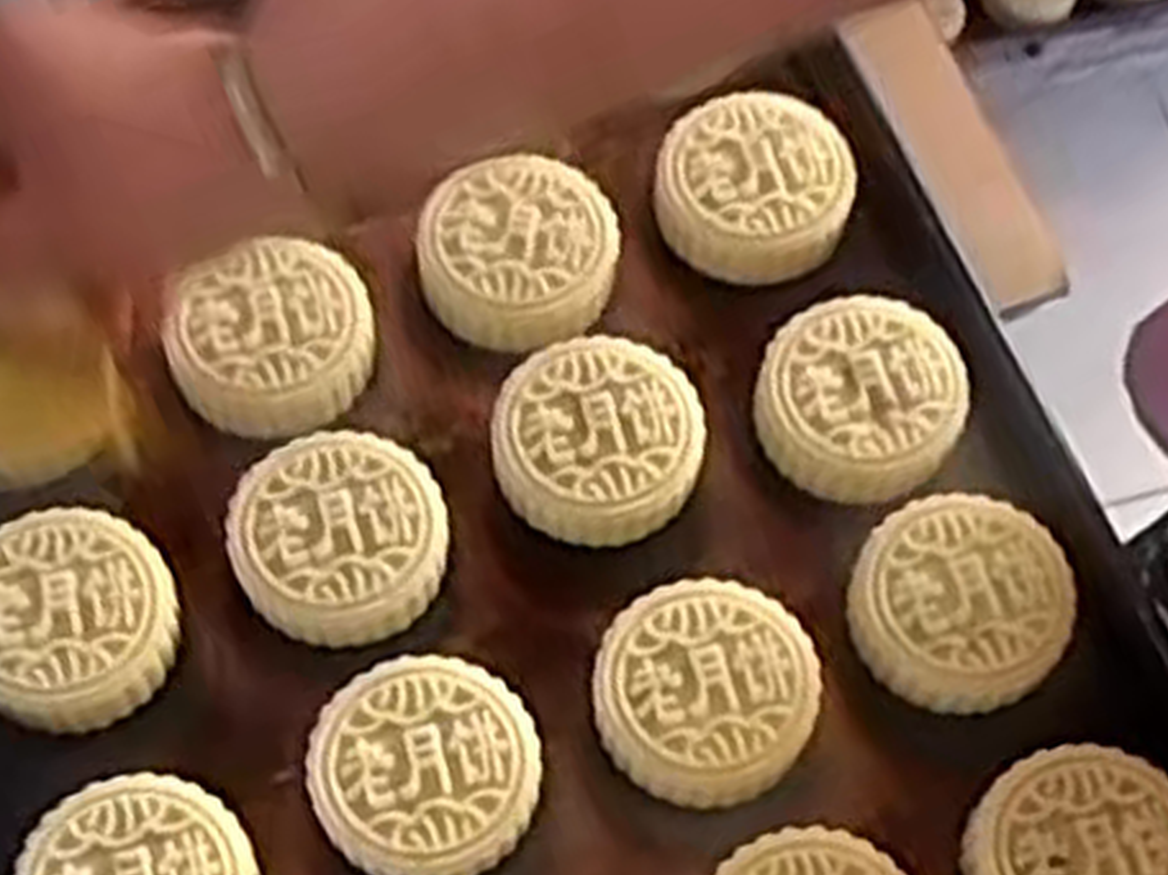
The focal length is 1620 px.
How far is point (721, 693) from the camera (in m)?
0.518
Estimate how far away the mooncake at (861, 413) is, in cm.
56.9
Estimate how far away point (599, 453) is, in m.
0.549
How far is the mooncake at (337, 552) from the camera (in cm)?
54.9
